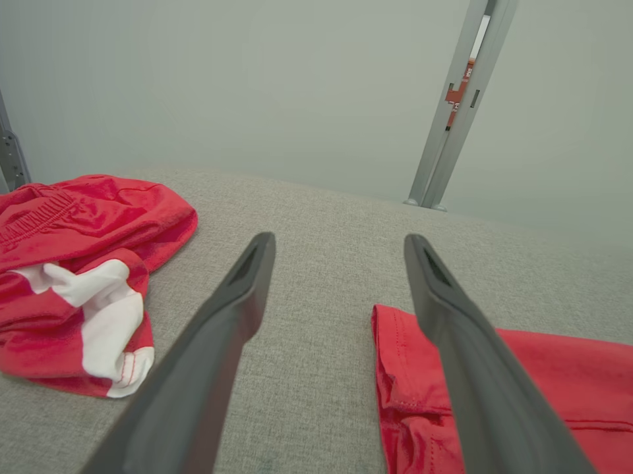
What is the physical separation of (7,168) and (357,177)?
86.8 centimetres

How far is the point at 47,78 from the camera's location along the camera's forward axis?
682 mm

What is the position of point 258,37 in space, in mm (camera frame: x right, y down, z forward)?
(-111, -382, 601)

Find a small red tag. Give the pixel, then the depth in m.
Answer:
(457, 95), 0.618 m

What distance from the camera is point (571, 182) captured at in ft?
2.227

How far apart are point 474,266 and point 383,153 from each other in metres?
0.437

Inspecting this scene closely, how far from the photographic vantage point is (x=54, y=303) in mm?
181

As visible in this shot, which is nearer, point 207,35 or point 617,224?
point 207,35

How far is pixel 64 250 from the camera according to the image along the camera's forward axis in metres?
0.214

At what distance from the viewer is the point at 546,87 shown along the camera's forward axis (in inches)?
23.10

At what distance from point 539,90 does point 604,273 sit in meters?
0.420

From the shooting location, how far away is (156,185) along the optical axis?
31.6cm

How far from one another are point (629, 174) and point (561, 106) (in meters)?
0.240

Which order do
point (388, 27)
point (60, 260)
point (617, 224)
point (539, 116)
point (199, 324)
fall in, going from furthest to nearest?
1. point (617, 224)
2. point (539, 116)
3. point (388, 27)
4. point (60, 260)
5. point (199, 324)

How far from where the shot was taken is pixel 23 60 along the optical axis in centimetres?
66.4

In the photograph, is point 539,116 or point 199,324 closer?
point 199,324

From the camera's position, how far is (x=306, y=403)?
0.188 meters

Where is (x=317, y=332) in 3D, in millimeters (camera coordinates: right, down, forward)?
(1, 67, 227)
